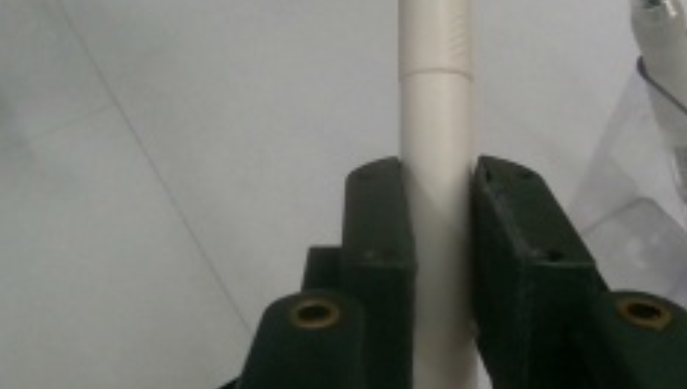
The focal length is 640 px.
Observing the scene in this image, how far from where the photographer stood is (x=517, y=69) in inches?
11.49

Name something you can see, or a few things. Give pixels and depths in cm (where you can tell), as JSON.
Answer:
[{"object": "clear pen", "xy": [676, 72]}, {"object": "white marker pen", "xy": [431, 72], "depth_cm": 8.8}]

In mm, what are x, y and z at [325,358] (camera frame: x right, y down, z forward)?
(-2, 16, 62)

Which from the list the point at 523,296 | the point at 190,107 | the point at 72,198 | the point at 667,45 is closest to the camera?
the point at 523,296

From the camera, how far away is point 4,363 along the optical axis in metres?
0.219

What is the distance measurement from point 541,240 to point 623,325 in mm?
14

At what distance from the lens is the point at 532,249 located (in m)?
0.073

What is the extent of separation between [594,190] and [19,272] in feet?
0.657

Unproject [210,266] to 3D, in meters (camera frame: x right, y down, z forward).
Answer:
(-0.048, 0.026, 0.238)

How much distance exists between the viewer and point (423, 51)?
0.088 metres

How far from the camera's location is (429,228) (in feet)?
0.289

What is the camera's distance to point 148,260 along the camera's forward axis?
0.785ft

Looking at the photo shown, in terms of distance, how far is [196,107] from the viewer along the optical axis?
28.1 cm

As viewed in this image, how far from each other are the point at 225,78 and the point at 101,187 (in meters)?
0.073

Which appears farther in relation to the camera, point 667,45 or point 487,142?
point 487,142

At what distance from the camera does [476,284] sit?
0.294ft

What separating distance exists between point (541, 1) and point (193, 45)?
174 millimetres

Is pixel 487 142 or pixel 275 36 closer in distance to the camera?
pixel 487 142
